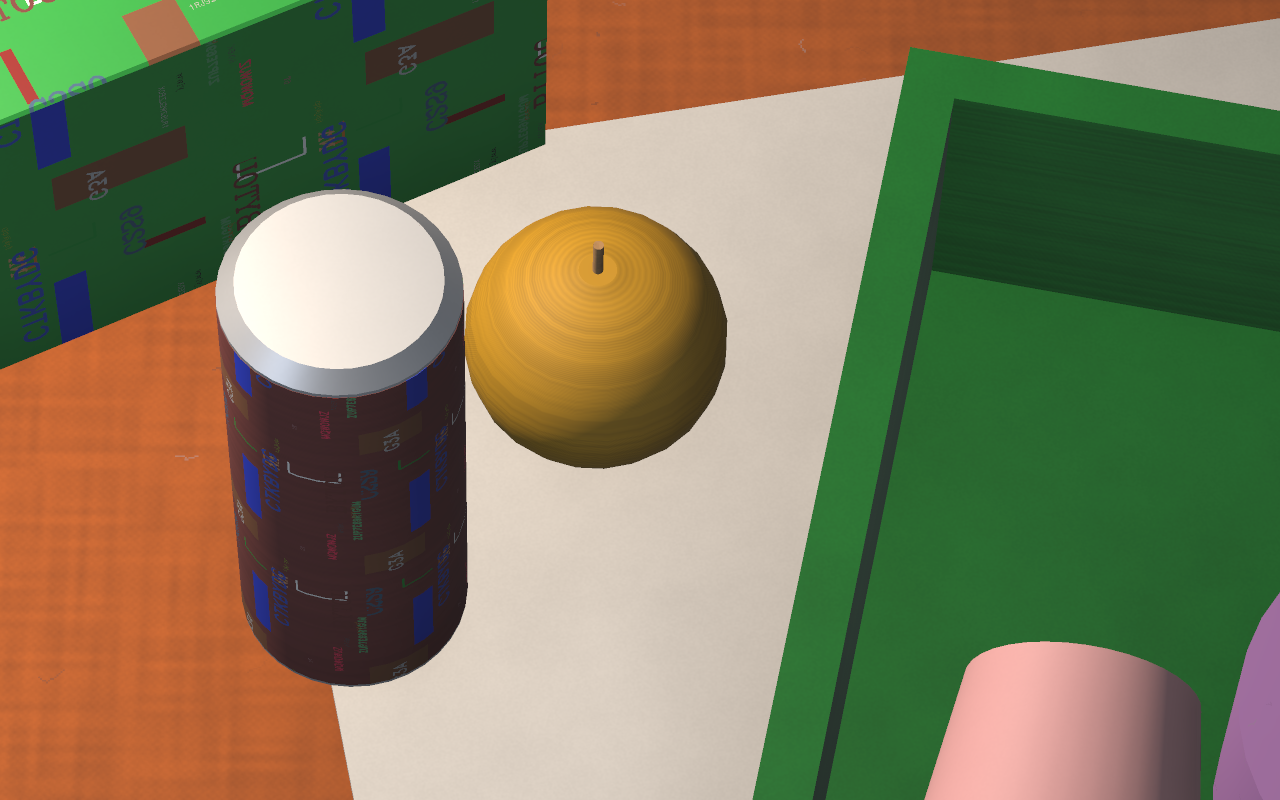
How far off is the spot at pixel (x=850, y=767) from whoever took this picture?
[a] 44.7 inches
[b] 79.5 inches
a
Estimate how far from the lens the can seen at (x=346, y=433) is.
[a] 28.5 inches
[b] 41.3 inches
b
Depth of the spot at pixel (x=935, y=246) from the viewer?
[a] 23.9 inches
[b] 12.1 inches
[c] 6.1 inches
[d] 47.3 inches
d
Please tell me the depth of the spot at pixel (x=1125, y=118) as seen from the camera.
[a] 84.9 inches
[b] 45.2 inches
b
